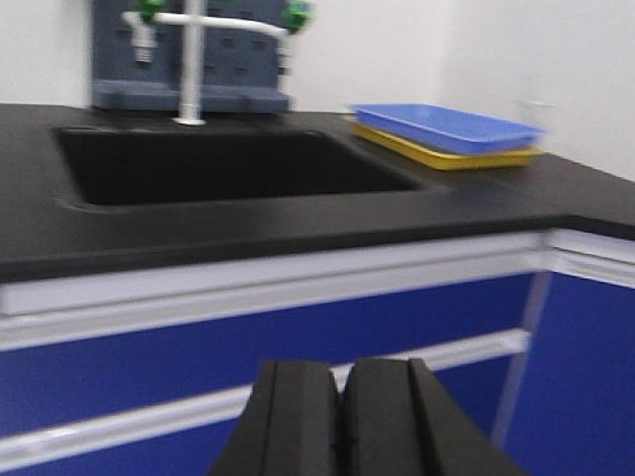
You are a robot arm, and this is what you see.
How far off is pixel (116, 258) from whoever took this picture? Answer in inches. 25.4 in
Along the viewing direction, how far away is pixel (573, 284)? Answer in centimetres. 99.7 cm
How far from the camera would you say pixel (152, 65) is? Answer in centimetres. 127.3 cm
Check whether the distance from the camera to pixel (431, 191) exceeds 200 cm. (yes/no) no
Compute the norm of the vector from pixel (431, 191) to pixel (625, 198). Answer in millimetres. 350 mm
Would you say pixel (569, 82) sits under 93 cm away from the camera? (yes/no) no
